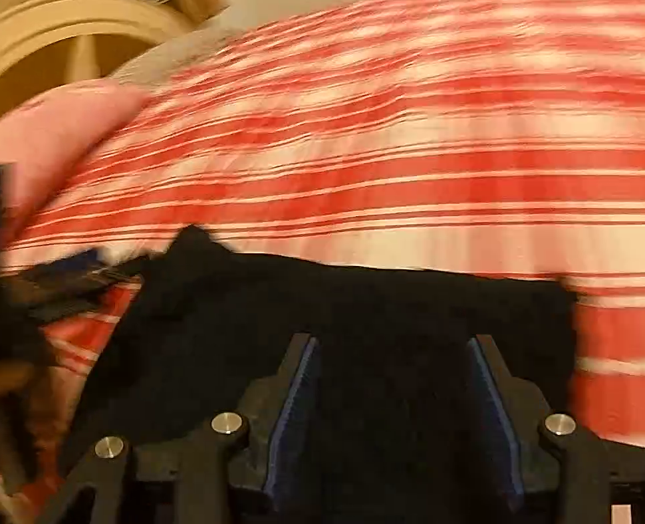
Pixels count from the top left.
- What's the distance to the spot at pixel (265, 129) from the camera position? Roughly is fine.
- 537 millimeters
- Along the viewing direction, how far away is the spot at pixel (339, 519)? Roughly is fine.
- 153 millimeters
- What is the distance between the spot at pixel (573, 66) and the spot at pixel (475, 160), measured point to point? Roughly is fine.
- 232 millimeters
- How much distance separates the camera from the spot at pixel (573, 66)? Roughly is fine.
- 378 millimeters
